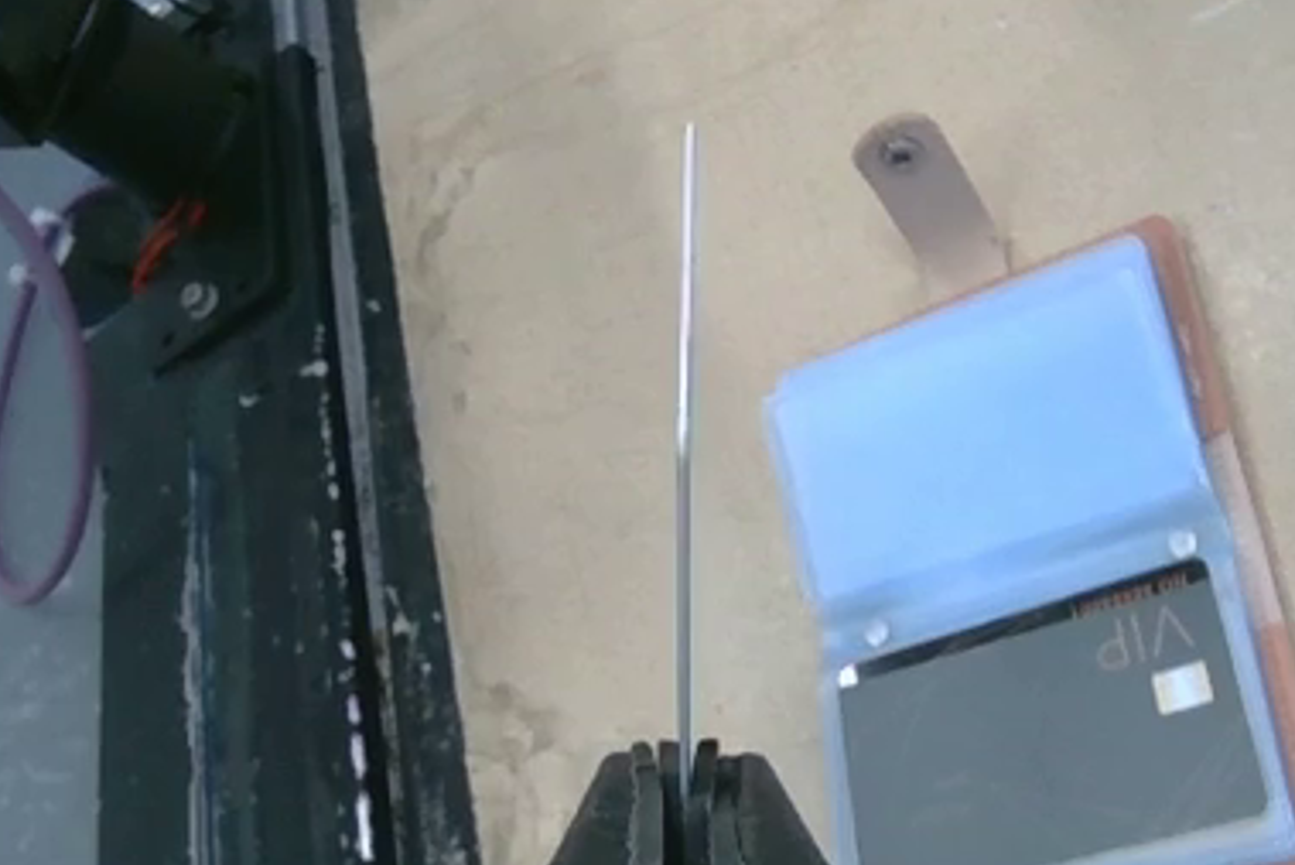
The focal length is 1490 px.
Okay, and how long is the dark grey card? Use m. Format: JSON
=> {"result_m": 0.085}
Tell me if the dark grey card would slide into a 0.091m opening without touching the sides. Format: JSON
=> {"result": true}
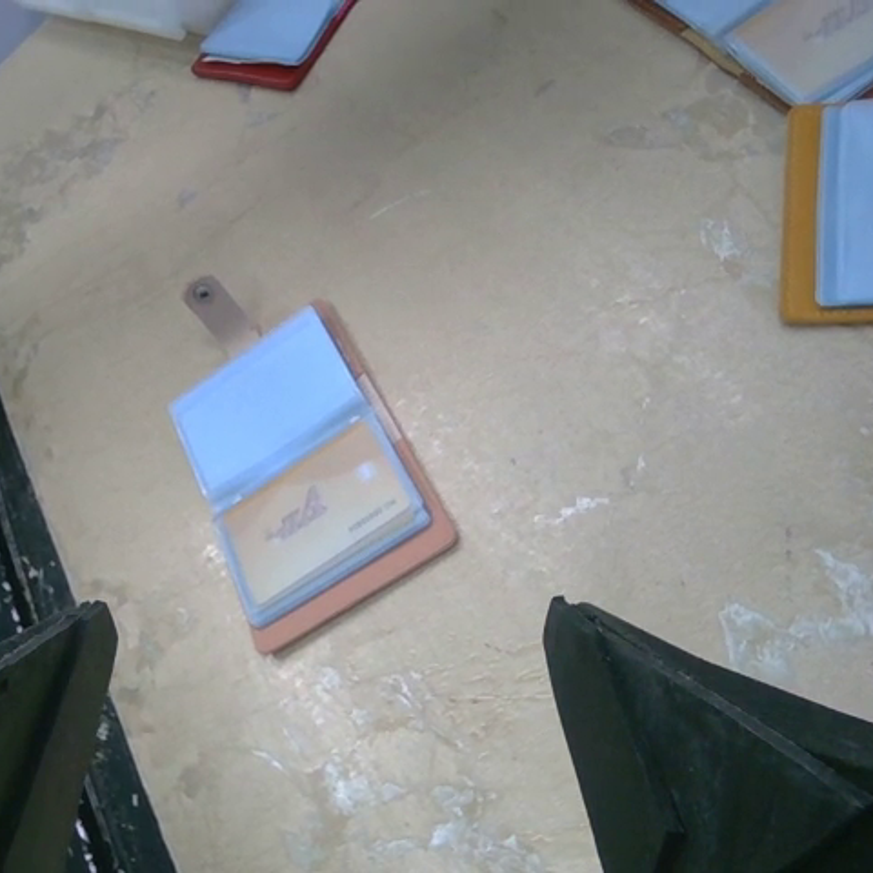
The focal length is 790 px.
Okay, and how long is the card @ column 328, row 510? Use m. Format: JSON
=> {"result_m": 0.089}
